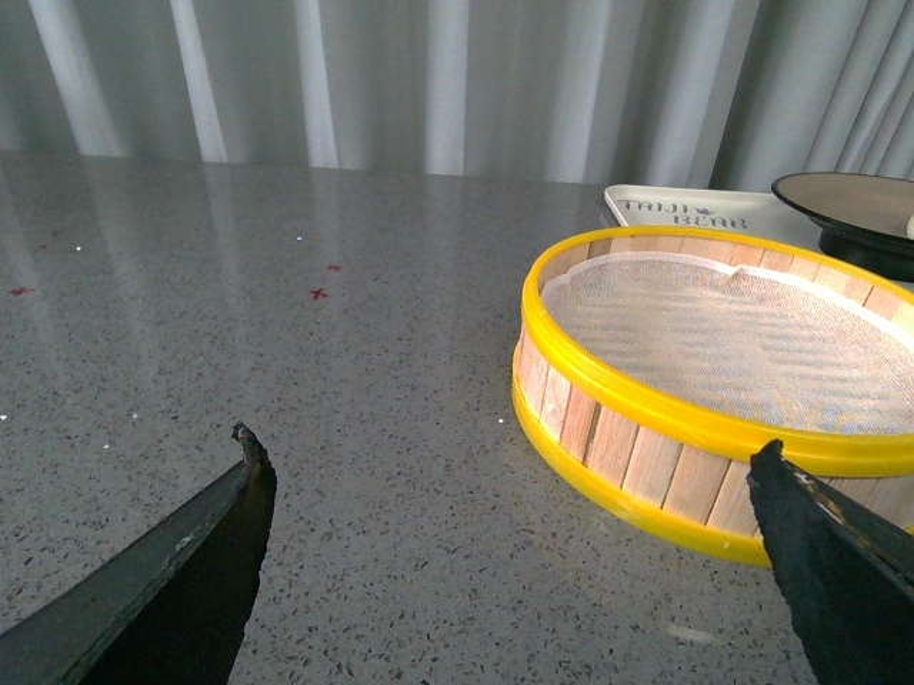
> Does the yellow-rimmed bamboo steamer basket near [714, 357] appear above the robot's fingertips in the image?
Yes
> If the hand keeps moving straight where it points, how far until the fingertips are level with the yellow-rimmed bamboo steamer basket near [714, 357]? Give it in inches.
7.7in
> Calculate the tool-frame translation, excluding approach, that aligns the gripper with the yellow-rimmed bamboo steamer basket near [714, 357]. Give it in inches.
Right by 5.4in / down by 3.6in
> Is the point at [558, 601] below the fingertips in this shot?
Yes
